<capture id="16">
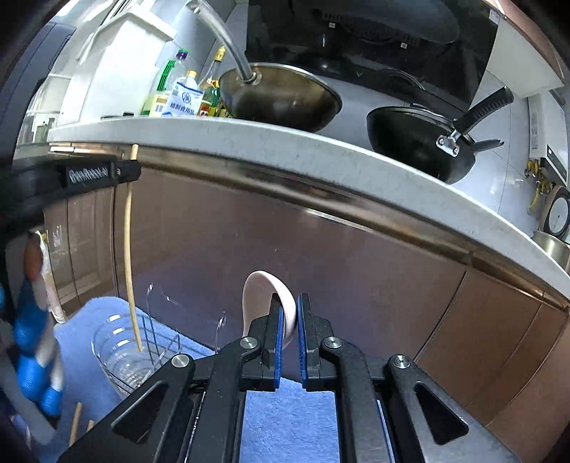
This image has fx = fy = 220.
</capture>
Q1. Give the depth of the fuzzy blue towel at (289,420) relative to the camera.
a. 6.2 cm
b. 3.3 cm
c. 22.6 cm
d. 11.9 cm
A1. c. 22.6 cm

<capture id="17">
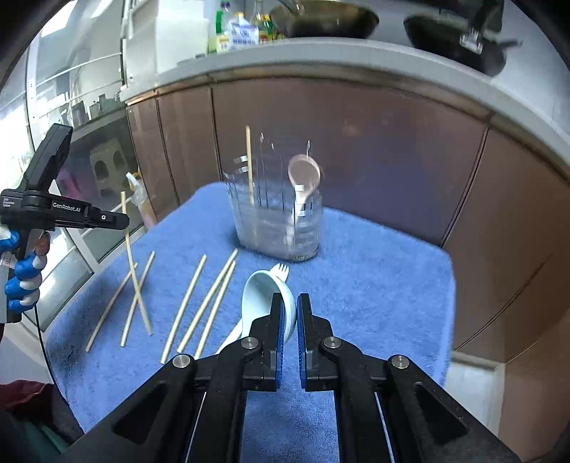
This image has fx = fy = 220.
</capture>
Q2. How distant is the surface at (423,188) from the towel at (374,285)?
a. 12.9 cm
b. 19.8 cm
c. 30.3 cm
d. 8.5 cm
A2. b. 19.8 cm

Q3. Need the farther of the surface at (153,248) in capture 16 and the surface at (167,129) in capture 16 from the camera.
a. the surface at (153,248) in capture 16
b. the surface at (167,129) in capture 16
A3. a. the surface at (153,248) in capture 16

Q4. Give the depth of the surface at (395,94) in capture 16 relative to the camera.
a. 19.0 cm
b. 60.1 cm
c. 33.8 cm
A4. b. 60.1 cm

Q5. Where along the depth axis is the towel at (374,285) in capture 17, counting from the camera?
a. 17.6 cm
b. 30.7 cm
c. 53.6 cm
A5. b. 30.7 cm

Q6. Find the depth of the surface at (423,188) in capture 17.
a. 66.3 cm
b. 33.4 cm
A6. b. 33.4 cm

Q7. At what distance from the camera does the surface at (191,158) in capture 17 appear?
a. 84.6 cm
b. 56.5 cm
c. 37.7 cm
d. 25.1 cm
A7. b. 56.5 cm

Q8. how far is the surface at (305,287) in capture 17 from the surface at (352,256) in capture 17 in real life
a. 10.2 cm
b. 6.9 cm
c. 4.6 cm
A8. a. 10.2 cm

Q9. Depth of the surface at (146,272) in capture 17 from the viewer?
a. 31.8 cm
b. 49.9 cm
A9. a. 31.8 cm

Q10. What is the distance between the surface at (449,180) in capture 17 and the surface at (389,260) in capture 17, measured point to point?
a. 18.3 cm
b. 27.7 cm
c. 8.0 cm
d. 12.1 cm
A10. a. 18.3 cm

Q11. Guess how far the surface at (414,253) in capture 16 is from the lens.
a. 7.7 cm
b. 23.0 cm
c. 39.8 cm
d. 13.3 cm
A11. b. 23.0 cm

